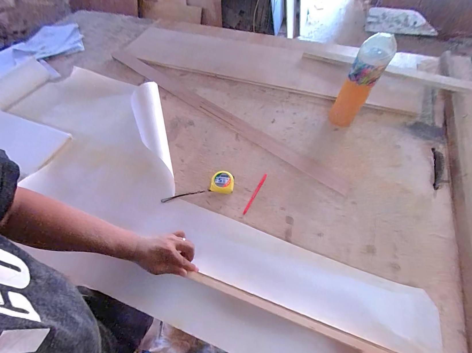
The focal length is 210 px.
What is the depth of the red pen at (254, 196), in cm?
62.8
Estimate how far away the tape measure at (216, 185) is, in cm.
63.2
